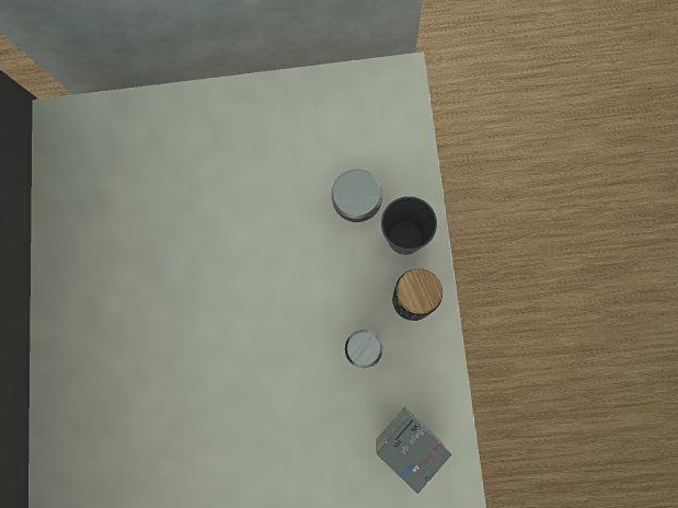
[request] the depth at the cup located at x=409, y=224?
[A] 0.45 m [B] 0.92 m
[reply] [B]
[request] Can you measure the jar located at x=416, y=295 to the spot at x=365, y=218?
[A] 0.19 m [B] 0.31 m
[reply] [A]
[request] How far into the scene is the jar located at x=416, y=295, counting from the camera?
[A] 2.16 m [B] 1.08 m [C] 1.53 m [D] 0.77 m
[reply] [D]
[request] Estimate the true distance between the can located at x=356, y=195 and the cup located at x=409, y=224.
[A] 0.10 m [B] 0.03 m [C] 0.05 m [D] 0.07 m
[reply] [A]
